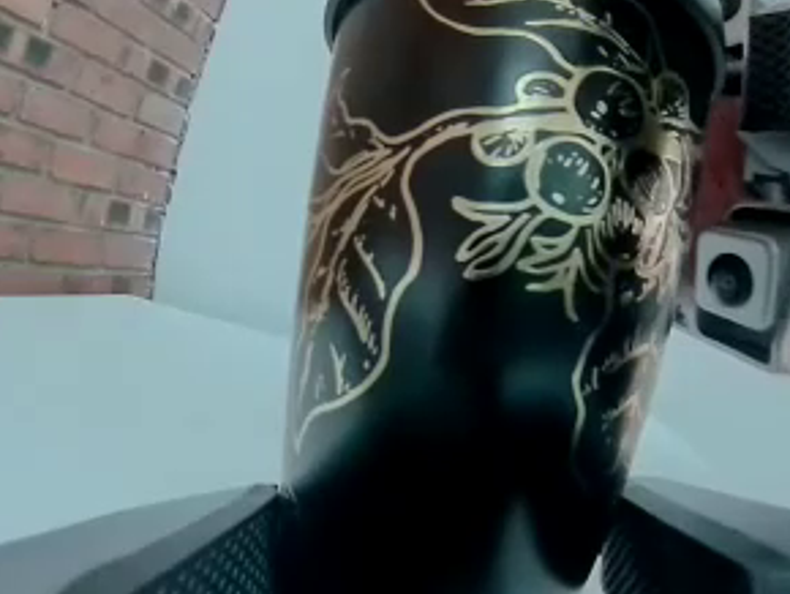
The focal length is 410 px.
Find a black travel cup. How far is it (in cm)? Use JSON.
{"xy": [521, 34], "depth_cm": 6.7}
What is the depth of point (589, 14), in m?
0.067
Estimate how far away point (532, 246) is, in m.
0.069
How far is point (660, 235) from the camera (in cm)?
7.6
